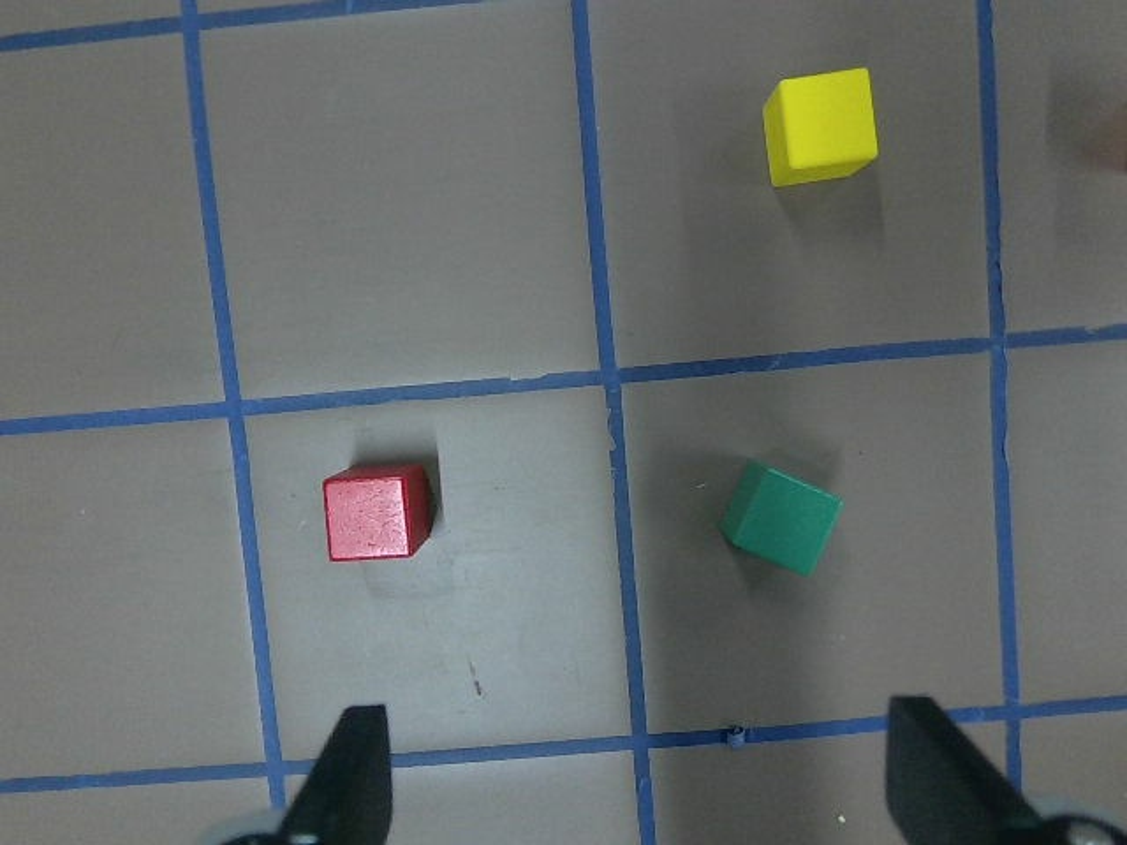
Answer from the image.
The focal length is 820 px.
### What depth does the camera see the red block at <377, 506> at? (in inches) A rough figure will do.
~18 inches.

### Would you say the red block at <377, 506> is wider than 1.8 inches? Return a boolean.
True

